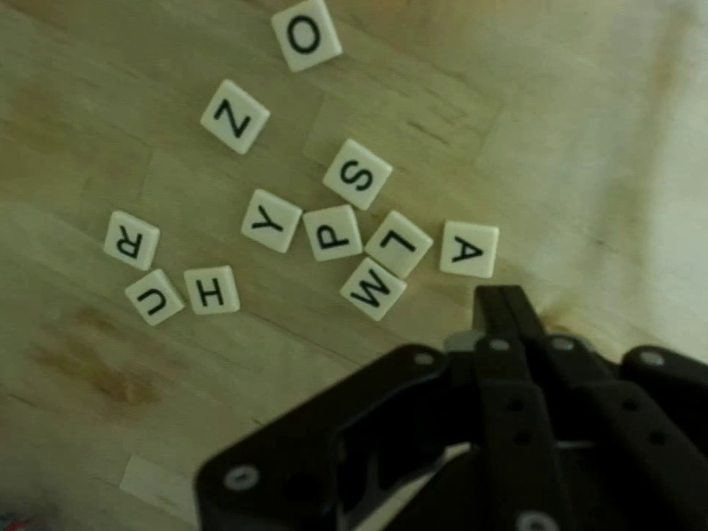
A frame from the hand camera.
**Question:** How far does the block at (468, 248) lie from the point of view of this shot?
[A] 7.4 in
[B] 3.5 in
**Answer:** [A]

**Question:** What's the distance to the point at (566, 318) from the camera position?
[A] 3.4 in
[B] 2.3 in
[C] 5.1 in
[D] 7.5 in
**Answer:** [D]

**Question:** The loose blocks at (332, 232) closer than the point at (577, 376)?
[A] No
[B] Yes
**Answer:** [A]

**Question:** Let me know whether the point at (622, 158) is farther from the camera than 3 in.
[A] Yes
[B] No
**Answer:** [A]

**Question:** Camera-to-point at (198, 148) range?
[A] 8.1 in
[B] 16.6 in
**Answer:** [A]

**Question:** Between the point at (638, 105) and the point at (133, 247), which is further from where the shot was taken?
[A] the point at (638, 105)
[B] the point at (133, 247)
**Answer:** [B]

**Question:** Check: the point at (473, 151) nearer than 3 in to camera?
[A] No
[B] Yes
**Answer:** [A]

